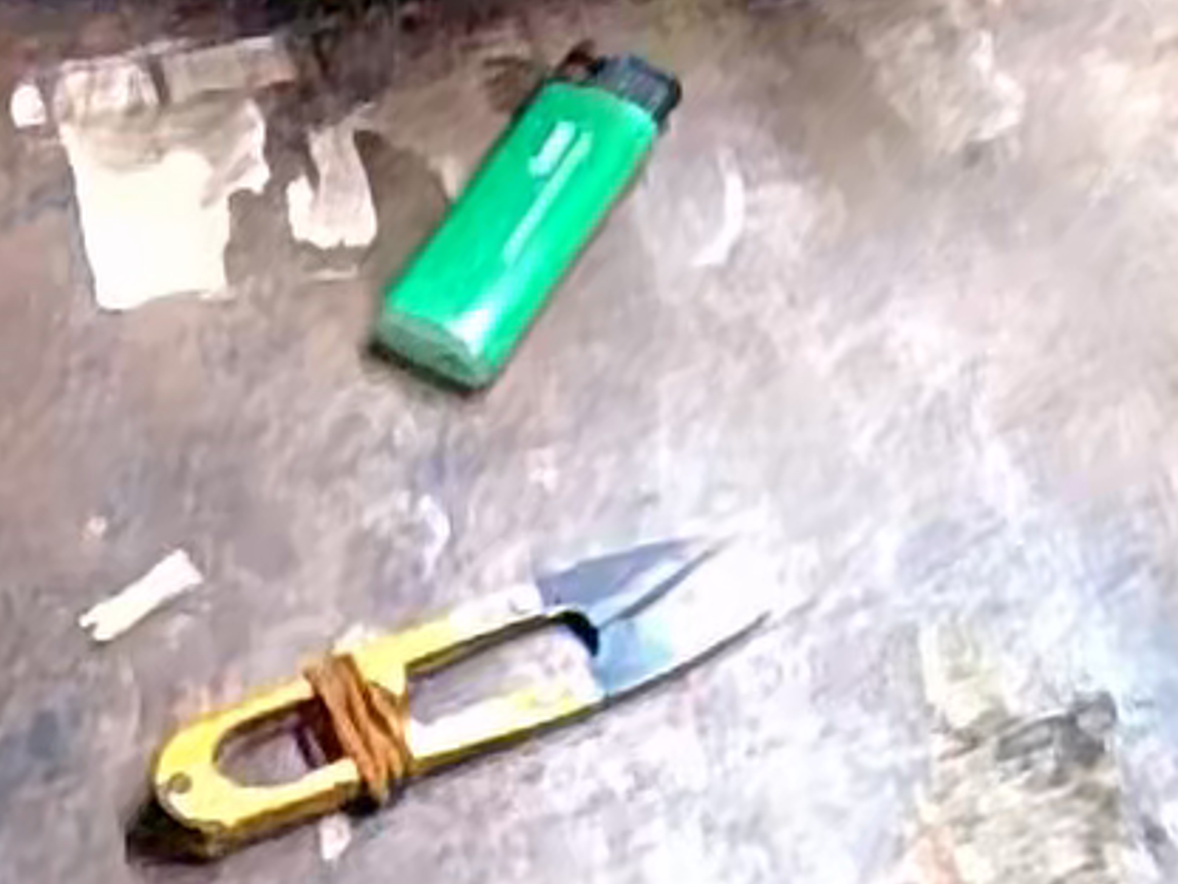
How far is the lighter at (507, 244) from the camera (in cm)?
38.5
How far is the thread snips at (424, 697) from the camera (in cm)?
33.0
